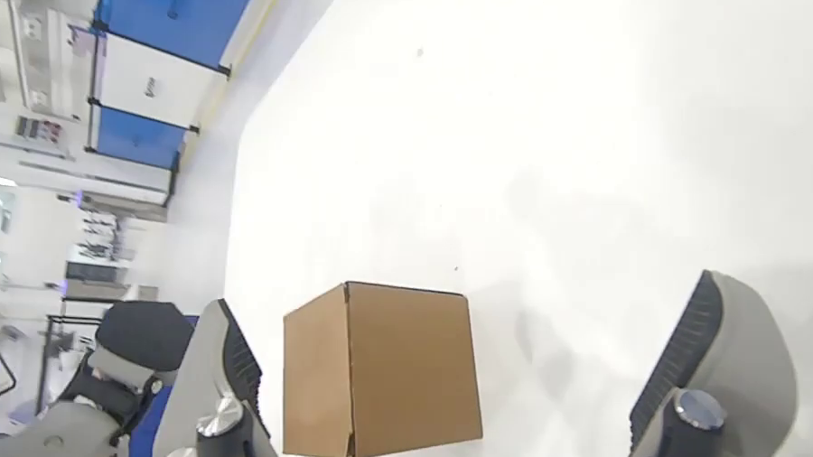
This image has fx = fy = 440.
The brown cardboard box @ column 377, row 362: how wide?
A) 10.8 cm
B) 5.2 cm
A) 10.8 cm
